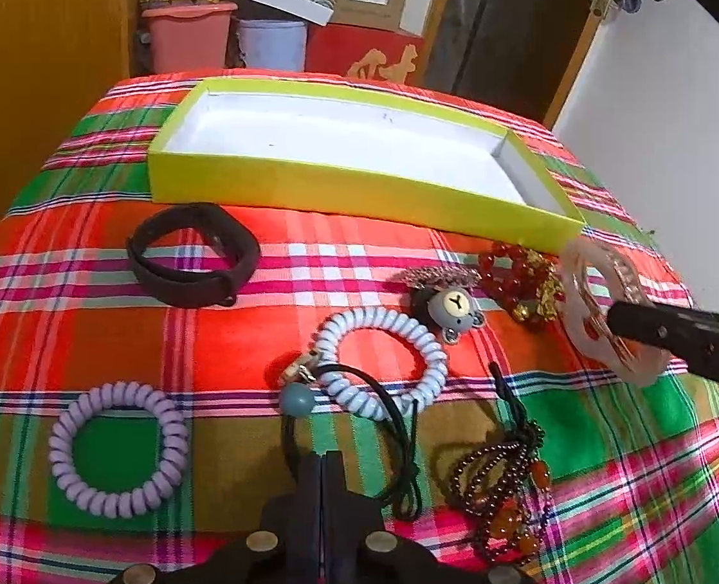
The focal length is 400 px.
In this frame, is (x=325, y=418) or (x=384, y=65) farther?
(x=384, y=65)

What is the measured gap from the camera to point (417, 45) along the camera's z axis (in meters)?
1.127

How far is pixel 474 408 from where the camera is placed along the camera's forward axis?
15.9 cm

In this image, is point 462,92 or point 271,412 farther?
point 462,92

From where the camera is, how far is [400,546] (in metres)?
0.070

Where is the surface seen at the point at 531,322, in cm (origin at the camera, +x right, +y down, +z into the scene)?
(9.6, 1.4, 20.6)

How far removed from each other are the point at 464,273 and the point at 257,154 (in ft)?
0.530

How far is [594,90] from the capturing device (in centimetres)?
155.7

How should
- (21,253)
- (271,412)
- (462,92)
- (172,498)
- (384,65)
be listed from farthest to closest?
1. (462,92)
2. (384,65)
3. (21,253)
4. (271,412)
5. (172,498)

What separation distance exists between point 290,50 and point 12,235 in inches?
38.21

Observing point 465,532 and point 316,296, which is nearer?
point 465,532

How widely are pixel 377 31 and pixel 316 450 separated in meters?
1.254

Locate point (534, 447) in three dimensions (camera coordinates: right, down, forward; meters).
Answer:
(0.073, 0.060, 0.140)

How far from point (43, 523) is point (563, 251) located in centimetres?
27.1

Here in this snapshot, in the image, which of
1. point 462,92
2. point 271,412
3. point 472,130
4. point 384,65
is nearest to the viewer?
point 271,412

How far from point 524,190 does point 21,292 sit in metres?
0.358

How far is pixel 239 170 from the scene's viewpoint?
0.197 meters

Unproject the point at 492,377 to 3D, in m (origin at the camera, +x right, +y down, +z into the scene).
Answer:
(0.062, 0.038, 0.173)

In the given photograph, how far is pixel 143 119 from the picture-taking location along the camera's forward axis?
0.285m

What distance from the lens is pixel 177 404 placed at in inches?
5.18

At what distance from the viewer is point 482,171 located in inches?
12.73

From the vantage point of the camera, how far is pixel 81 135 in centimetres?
25.8
